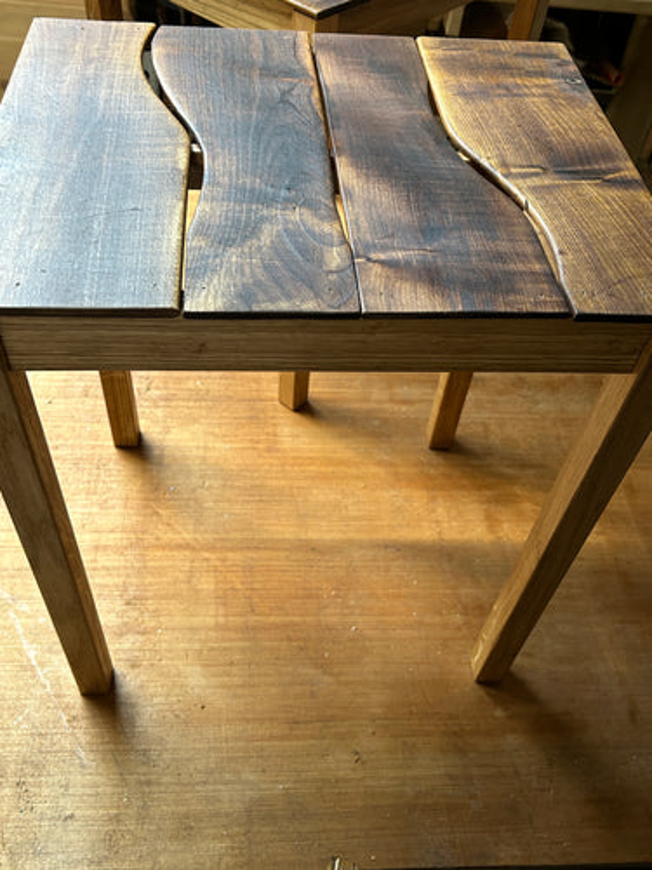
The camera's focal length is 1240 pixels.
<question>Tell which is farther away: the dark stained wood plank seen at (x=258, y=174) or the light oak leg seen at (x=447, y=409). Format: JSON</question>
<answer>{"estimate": "light oak leg"}</answer>
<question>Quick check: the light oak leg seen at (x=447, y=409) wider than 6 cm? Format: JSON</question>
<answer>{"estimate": false}</answer>
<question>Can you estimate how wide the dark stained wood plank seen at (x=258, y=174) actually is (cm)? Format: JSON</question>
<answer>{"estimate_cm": 11}</answer>
